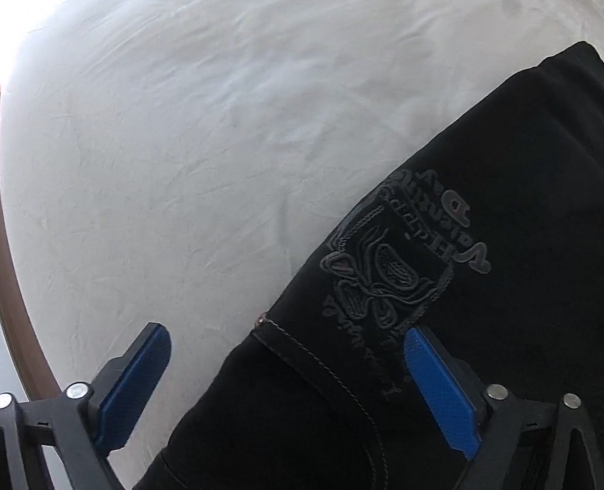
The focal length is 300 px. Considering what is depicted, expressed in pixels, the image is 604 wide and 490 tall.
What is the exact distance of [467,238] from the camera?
6.30 inches

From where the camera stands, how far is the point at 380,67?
0.221 m

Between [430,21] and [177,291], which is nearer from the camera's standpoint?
[177,291]

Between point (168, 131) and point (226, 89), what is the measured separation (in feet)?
0.188

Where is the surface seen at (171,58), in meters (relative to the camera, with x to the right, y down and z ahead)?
(-0.123, -0.178, 0.229)

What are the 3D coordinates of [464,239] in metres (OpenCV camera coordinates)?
(0.095, -0.003, 0.160)

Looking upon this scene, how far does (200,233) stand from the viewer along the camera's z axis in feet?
0.585

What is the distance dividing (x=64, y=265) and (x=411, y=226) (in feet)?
0.781

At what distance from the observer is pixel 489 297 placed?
15.2 cm

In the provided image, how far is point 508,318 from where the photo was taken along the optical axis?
0.486 ft

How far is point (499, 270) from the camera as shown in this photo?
0.156m

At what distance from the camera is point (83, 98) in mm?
223

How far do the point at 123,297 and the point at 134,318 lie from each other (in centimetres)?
1.7

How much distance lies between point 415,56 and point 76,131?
324 millimetres

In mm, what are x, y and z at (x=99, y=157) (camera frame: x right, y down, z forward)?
(-164, -71, 199)

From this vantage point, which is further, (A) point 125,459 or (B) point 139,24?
(B) point 139,24

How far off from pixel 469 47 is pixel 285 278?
310 mm

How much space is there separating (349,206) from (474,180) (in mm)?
85

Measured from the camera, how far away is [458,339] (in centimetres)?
14.6

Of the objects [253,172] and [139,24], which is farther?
[139,24]

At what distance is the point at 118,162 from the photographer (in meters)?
0.196
